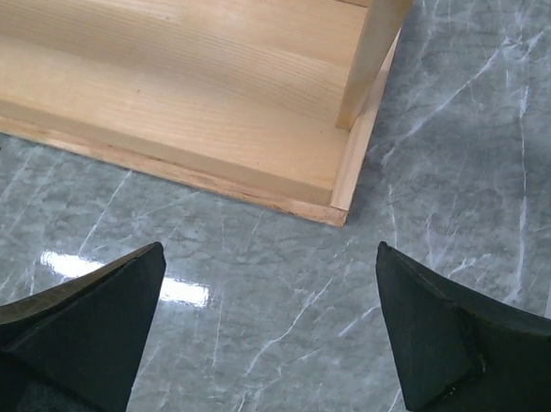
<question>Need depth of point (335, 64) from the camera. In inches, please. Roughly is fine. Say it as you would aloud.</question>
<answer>Fifteen inches</answer>
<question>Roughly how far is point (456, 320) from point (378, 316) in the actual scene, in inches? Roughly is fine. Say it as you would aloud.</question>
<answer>Twelve inches</answer>
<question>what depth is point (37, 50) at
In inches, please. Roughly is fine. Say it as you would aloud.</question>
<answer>Sixteen inches</answer>
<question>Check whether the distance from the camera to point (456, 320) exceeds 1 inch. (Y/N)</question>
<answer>Y</answer>
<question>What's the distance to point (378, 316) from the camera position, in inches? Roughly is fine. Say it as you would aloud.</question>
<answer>Fourteen inches</answer>
